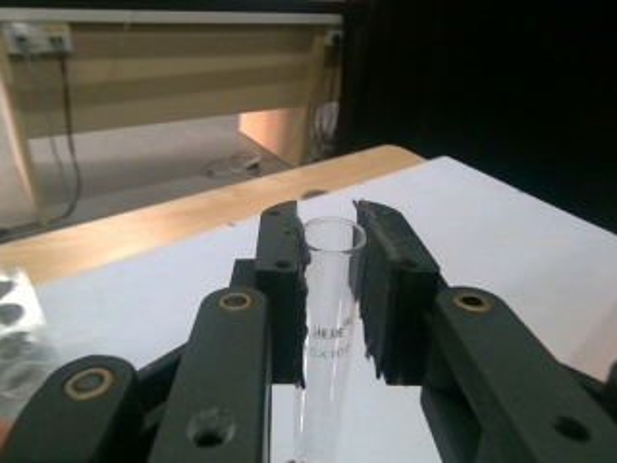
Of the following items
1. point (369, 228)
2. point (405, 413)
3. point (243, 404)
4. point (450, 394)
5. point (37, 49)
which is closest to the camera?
point (243, 404)

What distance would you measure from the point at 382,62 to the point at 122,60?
87.8 cm

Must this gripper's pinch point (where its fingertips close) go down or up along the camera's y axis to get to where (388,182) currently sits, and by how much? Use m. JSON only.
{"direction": "up", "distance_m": 0.068}

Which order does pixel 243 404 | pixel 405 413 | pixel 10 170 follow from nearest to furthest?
pixel 243 404
pixel 405 413
pixel 10 170

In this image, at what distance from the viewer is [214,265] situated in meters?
0.383

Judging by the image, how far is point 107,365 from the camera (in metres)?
0.060

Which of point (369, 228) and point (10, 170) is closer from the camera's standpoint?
point (369, 228)

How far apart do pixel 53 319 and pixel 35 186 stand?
1.395 metres

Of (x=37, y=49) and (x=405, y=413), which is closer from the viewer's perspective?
(x=405, y=413)

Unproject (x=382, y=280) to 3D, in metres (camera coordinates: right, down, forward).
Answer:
(0.015, 0.010, 0.086)

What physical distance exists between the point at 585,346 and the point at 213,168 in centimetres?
181.8

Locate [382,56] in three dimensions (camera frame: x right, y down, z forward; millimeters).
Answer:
(249, -592, 1432)

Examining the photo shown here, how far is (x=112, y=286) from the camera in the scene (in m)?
0.340

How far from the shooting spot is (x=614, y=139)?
1.007 meters

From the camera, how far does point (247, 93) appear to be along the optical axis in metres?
1.743

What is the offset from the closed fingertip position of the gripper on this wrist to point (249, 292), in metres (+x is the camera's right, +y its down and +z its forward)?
(-0.014, 0.009, -0.036)

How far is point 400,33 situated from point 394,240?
147.0 cm

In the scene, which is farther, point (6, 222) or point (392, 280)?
point (6, 222)

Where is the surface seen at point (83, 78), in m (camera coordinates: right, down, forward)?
(-0.729, -0.498, 1.311)

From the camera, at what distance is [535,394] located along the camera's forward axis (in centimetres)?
5.4

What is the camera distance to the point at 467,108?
51.15 inches

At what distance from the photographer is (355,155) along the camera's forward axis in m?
0.682

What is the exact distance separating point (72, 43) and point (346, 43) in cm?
89.1

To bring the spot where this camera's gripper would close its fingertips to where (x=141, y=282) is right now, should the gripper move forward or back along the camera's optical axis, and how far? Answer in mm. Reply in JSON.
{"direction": "forward", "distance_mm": 238}

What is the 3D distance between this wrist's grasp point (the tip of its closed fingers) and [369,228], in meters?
0.018

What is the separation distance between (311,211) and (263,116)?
72.14 inches

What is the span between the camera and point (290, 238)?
0.302ft
